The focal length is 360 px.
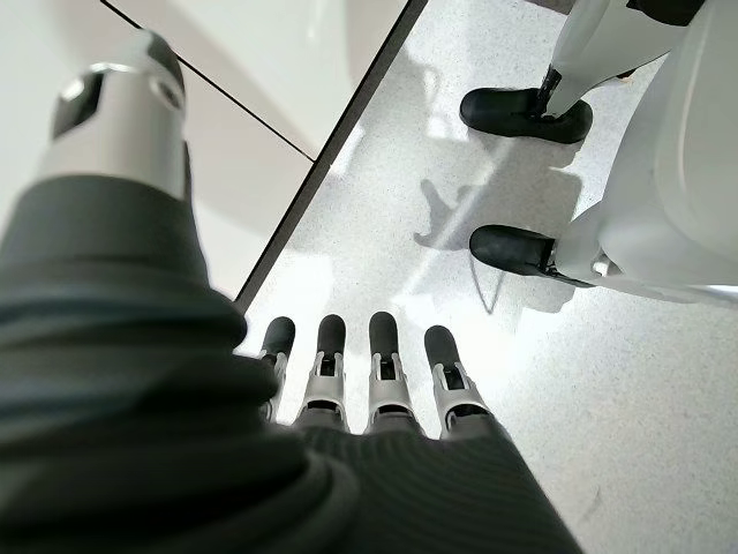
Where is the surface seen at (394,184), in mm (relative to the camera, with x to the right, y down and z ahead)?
(85, -127, 614)

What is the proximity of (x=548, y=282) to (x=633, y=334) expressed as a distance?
131 mm

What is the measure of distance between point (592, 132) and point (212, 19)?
55.0cm

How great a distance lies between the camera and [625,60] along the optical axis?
0.373m

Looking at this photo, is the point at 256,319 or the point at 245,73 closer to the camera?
the point at 245,73

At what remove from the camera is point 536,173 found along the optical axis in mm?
579

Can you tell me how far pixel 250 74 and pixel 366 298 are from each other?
365mm

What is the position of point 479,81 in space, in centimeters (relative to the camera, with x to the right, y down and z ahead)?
(21.9, -29.1, 60.2)

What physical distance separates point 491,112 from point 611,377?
1.415 feet

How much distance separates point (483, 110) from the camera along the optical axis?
1.885 ft

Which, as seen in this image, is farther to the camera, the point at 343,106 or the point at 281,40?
the point at 343,106

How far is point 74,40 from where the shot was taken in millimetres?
273

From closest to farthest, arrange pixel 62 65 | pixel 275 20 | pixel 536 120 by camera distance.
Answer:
pixel 62 65, pixel 275 20, pixel 536 120

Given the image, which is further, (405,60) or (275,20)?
(405,60)

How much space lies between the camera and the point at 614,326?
0.547m

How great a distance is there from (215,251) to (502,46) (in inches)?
22.08

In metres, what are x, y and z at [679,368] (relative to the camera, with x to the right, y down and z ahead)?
(0.474, 0.155, 0.529)

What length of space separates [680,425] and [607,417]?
0.312ft

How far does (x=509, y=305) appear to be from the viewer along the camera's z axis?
569 mm

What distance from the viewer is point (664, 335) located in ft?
1.755

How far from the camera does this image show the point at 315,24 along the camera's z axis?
44.9cm

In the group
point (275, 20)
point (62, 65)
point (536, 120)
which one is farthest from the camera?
point (536, 120)

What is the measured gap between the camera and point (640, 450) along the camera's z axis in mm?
530
